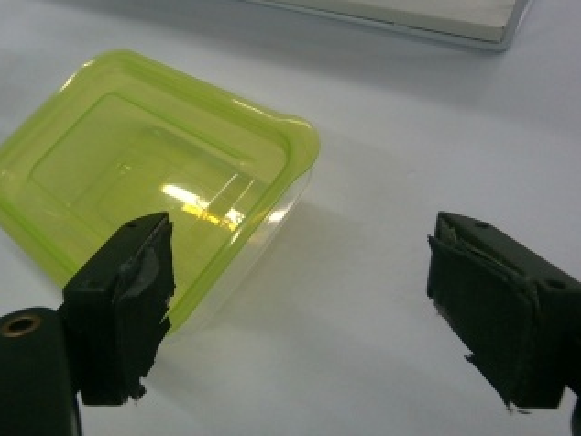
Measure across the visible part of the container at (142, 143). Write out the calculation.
Physical size ≈ 14.4 cm
Edges: (14, 136), (269, 237)
Size in pixels = √((269 − 14)² + (237 − 136)²) = 274 px
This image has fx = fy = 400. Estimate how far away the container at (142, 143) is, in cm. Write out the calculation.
Depth = focal length × physical size ÷ size in pixels = 400 × 14.4 ÷ 274 = 21.0 cm
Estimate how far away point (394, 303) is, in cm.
17.5
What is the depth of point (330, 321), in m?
0.178
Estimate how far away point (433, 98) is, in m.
0.218
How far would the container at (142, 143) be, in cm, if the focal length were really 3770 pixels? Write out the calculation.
Depth = focal length × physical size ÷ size in pixels = 3770 × 14.4 ÷ 274 = 198.1 cm
